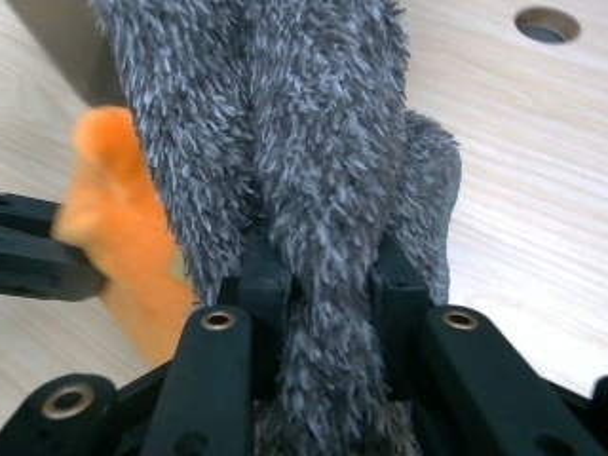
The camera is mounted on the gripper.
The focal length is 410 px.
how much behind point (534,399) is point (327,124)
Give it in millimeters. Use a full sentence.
Subtracting the depth of point (534,399) from that of point (327,124) gives 31 mm.

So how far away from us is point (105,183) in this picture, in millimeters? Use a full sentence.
The camera's distance to point (105,183) comes out to 115 mm.

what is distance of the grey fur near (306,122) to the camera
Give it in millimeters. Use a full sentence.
The camera's distance to the grey fur near (306,122) comes out to 85 mm.

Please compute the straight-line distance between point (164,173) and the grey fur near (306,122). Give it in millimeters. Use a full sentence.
distance from point (164,173) to the grey fur near (306,122) is roughly 33 mm

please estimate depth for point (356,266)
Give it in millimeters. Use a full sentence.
Relative to the camera, point (356,266) sits at a depth of 79 mm.

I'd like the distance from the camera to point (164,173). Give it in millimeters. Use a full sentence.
From the lens, point (164,173) is about 89 mm away.

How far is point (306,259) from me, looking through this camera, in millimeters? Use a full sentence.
Point (306,259) appears at a camera distance of 79 mm.

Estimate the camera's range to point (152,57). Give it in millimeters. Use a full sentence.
From the viewpoint of this photo, point (152,57) is 89 mm away.

